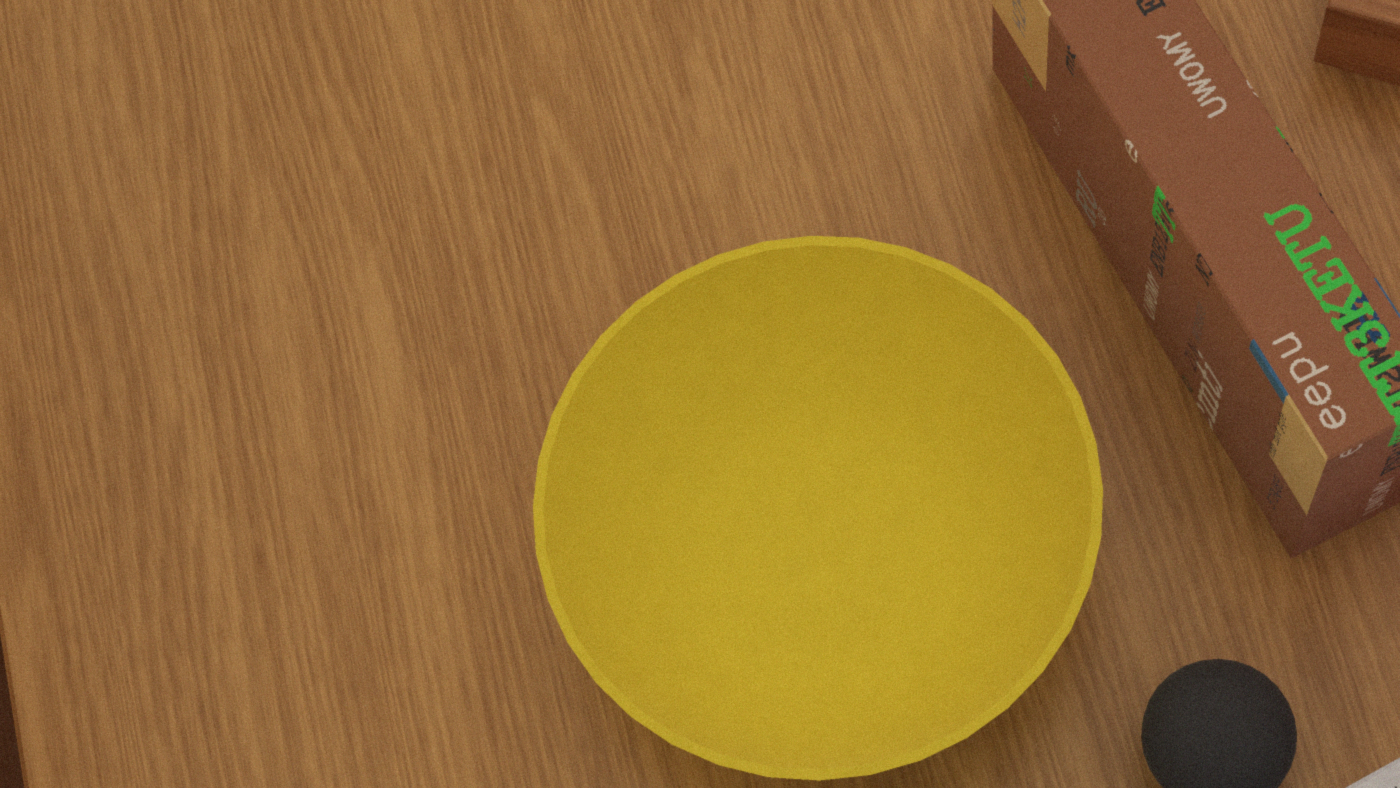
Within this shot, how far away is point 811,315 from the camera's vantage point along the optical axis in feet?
2.625

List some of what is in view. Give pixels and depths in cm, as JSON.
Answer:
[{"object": "ball", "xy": [1218, 728], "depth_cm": 72.7}]

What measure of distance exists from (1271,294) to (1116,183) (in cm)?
7.1

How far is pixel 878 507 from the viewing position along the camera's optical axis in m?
0.799

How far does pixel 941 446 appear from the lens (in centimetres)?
80.1

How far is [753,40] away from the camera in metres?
0.861

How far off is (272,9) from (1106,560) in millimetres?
329

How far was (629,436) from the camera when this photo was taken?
2.608 ft

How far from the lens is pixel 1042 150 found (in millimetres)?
836

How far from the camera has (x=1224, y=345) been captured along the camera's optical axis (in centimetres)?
74.1

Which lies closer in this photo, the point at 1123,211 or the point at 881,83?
the point at 1123,211

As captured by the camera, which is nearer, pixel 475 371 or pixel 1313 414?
pixel 1313 414

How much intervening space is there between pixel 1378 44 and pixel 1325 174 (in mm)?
43

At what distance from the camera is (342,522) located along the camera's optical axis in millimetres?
819

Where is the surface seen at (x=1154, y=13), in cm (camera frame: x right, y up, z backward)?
(12.7, 10.7, -74.8)

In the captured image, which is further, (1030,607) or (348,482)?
(348,482)

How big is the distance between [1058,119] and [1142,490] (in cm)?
11.3

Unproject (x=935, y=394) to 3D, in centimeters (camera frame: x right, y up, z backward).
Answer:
(7.0, 0.0, -79.9)
